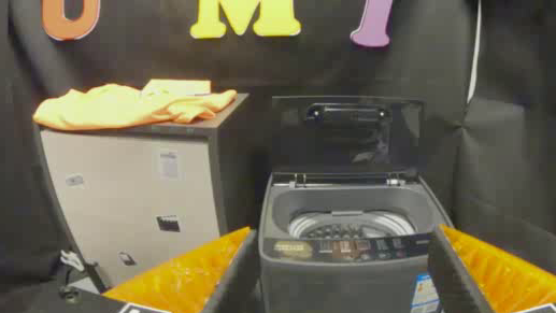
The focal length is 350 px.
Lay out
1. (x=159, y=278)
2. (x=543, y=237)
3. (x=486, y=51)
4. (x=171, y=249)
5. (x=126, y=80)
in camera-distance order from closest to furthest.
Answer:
(x=159, y=278) < (x=171, y=249) < (x=543, y=237) < (x=486, y=51) < (x=126, y=80)

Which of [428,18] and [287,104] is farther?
[428,18]

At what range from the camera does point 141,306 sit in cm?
9.7

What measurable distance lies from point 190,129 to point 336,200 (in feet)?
1.425

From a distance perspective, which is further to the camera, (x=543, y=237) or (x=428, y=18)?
(x=428, y=18)

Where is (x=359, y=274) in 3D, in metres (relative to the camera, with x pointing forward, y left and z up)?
(0.568, -0.131, -0.244)

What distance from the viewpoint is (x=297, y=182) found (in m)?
0.824

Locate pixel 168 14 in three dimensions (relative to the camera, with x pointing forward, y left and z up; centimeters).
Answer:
(103.9, 39.4, 52.0)

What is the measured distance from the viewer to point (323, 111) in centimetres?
77.5

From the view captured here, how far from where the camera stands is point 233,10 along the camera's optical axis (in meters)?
1.027

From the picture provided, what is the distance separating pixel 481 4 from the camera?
889mm

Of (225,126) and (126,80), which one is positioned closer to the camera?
(225,126)

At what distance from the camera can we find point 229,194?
61.1cm

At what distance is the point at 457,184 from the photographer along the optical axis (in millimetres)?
1101

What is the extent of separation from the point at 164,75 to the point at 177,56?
9.2cm

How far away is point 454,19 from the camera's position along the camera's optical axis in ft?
3.195

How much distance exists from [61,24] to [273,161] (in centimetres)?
103.6

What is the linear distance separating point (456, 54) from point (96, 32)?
4.254 ft

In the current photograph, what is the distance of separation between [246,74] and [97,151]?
686 mm

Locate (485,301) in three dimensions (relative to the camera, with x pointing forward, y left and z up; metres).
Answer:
(0.088, -0.061, -0.058)

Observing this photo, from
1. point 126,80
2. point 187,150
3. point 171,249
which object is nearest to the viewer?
point 187,150

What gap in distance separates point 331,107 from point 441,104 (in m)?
0.539

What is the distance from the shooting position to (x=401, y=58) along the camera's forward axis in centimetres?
108.2
